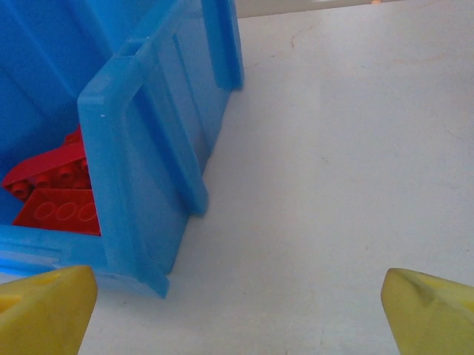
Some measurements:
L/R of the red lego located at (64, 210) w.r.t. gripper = left
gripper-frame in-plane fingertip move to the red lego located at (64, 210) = left by 11cm and down by 3cm
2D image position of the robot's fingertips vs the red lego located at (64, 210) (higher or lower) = lower
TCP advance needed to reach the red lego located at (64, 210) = 8cm
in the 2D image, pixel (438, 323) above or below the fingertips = below
